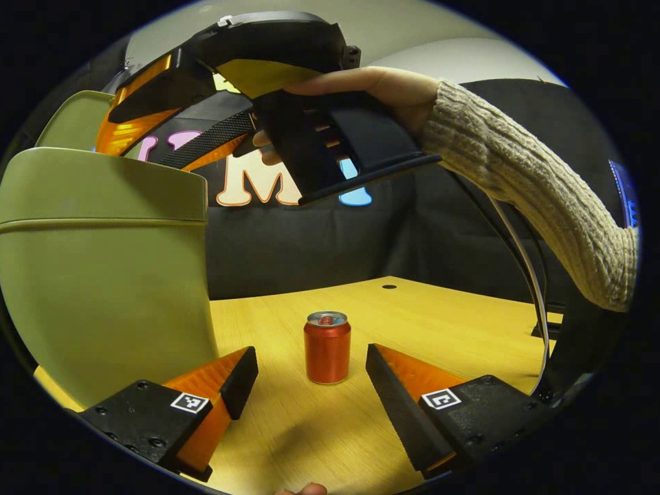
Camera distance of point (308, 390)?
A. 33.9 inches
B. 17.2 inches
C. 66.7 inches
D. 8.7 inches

D

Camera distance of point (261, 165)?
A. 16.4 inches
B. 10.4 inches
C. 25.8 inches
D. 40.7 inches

C

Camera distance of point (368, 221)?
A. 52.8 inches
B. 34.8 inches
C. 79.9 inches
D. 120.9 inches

B

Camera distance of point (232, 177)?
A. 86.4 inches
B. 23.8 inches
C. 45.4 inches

B

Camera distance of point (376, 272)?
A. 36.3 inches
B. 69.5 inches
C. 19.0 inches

A

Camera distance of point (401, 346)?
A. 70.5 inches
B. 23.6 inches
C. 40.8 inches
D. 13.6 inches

D

